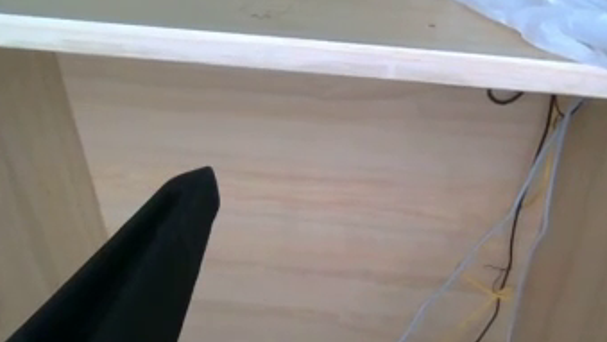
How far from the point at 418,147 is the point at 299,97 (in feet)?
0.57

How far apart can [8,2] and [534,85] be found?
29.7cm

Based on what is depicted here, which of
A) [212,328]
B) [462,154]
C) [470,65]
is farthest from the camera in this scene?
[212,328]

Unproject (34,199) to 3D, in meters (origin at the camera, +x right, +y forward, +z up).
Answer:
(-0.346, 0.837, -0.040)

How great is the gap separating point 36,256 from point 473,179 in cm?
61.0

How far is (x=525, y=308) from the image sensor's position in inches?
33.43

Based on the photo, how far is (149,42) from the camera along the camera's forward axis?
13.59 inches

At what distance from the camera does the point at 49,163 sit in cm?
85.7

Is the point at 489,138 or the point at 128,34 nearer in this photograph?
the point at 128,34

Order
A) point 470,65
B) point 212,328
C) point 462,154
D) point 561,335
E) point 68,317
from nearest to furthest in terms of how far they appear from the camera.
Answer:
1. point 68,317
2. point 470,65
3. point 561,335
4. point 462,154
5. point 212,328

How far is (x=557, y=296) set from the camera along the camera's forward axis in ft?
2.33

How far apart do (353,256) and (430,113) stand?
0.29 m

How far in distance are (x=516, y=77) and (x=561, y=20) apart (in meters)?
0.04

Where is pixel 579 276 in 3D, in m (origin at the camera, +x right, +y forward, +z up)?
(0.324, 0.647, -0.124)

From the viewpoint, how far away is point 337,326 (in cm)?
106.7

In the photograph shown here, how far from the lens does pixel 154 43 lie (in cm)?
34.5

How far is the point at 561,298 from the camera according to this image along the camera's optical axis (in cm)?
70.3

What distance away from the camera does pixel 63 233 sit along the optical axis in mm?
909

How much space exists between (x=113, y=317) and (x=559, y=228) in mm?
734

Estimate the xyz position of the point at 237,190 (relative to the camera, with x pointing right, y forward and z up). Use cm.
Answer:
(-9.7, 92.2, -3.1)

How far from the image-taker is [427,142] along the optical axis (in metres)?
0.80

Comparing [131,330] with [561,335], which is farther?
[561,335]

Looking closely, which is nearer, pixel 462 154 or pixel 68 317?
pixel 68 317
